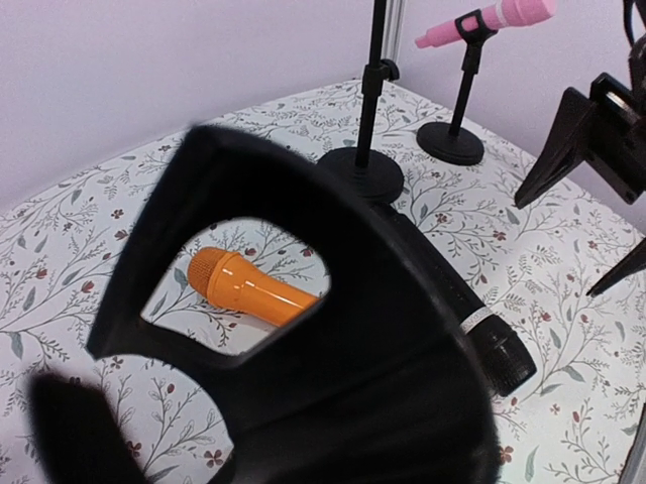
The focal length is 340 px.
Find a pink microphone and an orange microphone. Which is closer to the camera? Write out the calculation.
Pink microphone: at (492, 14), depth ≈ 33.4 cm
Orange microphone: at (223, 276), depth ≈ 25.8 cm
Comparison: 25.8 < 33.4
Closer: orange microphone
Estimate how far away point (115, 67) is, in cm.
38.8
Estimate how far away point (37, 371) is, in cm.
21.9
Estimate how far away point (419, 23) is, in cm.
62.5
